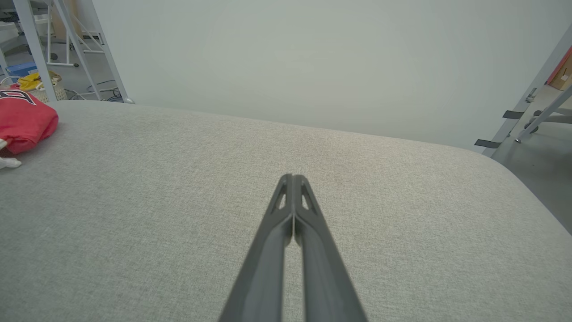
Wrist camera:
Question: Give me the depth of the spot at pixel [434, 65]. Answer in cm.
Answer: 50.5

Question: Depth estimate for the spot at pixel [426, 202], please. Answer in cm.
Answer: 29.0

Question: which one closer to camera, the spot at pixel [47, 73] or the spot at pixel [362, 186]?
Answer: spot at pixel [362, 186]

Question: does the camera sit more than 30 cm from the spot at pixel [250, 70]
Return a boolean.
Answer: true

